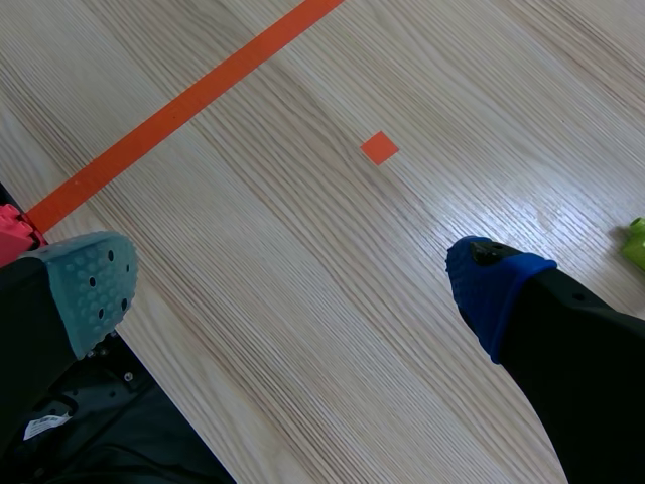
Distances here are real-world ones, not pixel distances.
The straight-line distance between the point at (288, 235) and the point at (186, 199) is 7.4 centimetres.
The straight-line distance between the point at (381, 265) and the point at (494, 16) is 21.6 centimetres.
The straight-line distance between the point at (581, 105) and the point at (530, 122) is 4.2 centimetres.
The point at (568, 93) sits 28.9 centimetres from the camera.
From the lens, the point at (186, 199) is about 26.9 centimetres away.
